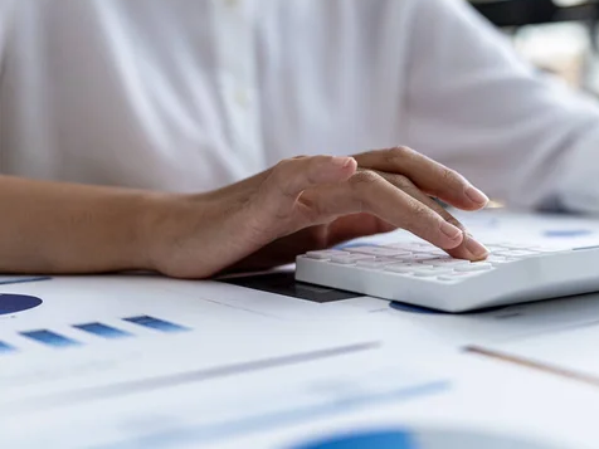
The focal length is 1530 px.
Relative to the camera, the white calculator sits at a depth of 627 millimetres.
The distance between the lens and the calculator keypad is 703 millimetres.
